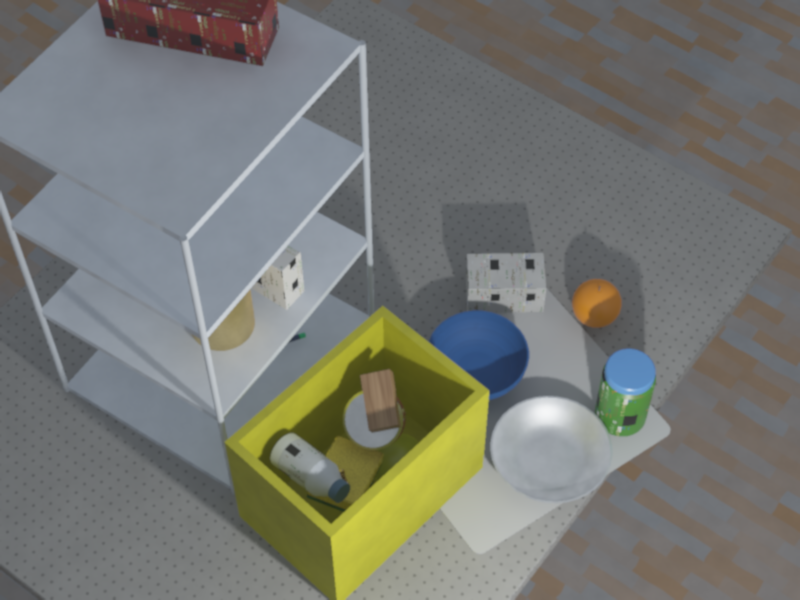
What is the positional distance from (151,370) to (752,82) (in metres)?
2.161

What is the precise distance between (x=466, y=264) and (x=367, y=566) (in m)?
0.533

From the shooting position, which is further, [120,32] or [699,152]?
[699,152]

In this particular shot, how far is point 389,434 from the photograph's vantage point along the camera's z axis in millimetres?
2137

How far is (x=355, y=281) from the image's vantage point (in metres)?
2.451

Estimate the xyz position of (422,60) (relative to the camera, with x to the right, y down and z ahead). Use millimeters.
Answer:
(40, -422, 2717)

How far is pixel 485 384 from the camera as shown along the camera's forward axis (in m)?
2.335

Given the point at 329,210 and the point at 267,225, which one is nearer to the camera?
the point at 267,225

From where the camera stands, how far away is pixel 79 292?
7.156ft

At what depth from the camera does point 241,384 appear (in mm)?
2095

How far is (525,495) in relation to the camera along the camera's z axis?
2193 mm

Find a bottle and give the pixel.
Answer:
(309, 468)

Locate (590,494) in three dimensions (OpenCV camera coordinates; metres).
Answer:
(0.277, 0.282, 2.240)

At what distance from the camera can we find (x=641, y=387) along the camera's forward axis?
7.152 ft

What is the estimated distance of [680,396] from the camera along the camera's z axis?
3287 mm

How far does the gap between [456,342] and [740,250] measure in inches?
19.54

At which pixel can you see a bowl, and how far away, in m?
(484,349), 2.370 m

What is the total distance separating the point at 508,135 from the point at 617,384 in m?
0.604

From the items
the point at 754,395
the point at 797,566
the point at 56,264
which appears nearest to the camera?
the point at 56,264
